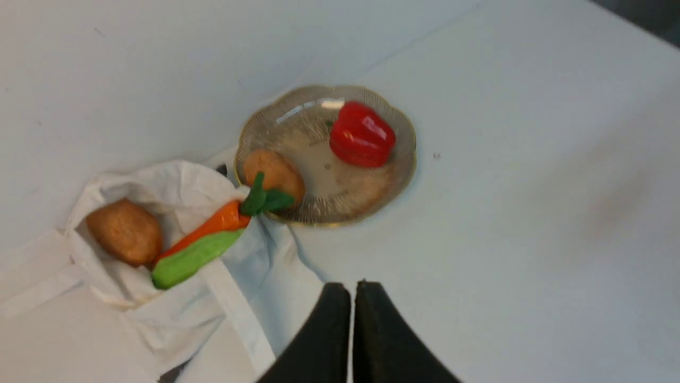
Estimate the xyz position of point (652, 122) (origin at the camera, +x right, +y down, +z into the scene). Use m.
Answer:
(0.438, -0.107, 0.682)

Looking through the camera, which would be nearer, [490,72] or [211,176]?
[211,176]

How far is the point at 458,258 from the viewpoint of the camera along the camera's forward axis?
0.572 m

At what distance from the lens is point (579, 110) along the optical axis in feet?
2.300

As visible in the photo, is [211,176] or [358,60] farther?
[358,60]

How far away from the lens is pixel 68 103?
1.710ft

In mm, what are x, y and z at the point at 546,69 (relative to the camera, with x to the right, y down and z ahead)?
(319, -200, 755)

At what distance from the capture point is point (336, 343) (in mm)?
86

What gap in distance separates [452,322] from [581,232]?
20.2cm

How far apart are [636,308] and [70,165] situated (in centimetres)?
66.6

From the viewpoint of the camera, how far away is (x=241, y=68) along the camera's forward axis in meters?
0.621

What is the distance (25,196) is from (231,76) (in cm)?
28.2

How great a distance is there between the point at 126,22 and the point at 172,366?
362 mm

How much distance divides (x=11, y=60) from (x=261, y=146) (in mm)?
295

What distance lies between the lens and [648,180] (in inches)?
24.57

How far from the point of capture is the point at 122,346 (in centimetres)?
53.0

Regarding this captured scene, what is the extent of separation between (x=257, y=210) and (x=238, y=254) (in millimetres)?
57

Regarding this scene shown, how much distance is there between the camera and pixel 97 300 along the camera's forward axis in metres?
0.564

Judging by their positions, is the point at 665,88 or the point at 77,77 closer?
the point at 77,77

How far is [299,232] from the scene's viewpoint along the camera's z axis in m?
0.601

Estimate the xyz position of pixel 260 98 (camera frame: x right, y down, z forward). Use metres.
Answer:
(-0.115, -0.140, 0.677)
